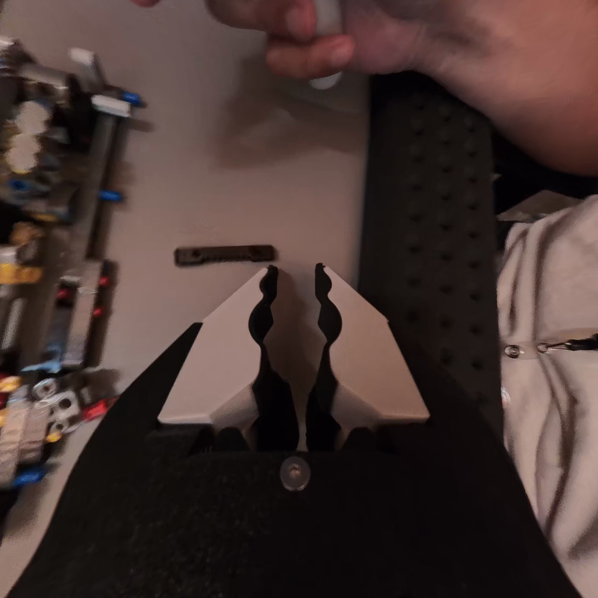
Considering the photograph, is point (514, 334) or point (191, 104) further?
point (514, 334)

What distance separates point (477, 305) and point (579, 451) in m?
0.109

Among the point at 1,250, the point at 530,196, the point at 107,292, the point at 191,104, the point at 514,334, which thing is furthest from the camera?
the point at 530,196

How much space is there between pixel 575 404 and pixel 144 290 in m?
0.276

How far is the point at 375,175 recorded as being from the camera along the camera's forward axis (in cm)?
17.1

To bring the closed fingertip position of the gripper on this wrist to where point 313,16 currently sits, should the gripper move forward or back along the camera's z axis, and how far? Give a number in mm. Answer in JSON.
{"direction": "back", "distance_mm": 39}

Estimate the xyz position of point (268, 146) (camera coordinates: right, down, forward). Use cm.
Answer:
(-2.1, -10.3, 16.9)

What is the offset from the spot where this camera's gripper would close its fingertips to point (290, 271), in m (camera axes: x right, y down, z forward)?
(-0.006, -0.003, 0.005)

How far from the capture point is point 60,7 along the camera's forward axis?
6.04 inches

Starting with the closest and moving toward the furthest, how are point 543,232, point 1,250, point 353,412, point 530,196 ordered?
point 353,412 → point 1,250 → point 543,232 → point 530,196

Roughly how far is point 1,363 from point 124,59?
18.4cm

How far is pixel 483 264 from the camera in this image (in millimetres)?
167

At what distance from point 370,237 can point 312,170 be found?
63 mm

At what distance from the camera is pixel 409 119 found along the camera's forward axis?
175 mm

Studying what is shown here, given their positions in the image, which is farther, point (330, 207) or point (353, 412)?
point (330, 207)

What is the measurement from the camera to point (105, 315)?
0.131 m

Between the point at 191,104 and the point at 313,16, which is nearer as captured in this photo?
the point at 313,16

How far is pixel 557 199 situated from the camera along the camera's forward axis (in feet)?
1.040

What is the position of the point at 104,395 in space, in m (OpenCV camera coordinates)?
(-0.096, 0.048, 0.124)

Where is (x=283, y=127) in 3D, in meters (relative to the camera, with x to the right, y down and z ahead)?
(-0.011, -0.119, 0.174)

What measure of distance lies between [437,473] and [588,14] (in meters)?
0.293

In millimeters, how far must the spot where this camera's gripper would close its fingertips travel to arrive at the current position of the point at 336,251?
34

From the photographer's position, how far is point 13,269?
10.5cm

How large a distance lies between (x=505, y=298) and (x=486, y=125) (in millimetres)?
139

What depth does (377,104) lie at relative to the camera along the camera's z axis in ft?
0.604

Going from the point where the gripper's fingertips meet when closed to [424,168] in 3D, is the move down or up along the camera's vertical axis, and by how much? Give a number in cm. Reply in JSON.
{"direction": "up", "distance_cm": 7.4}

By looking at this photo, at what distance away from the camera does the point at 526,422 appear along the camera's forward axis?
0.587 feet
